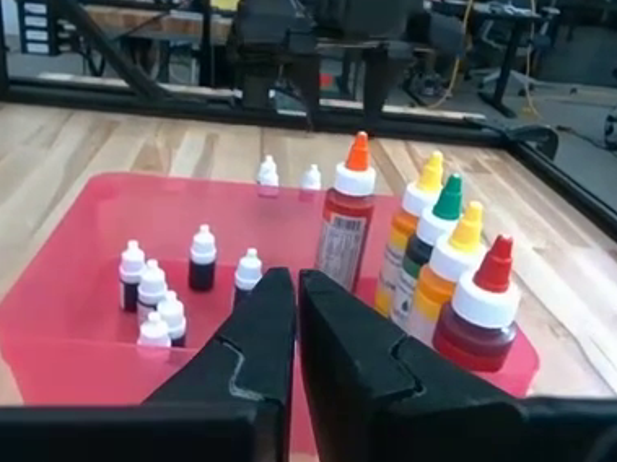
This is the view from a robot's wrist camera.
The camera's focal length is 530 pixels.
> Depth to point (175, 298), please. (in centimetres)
About 29.2 centimetres
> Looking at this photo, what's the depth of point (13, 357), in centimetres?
About 23.4 centimetres
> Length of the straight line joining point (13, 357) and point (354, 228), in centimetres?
About 22.4 centimetres
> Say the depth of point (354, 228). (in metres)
About 0.372 metres
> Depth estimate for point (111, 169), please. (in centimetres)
About 54.6 centimetres
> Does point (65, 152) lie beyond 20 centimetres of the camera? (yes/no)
Yes
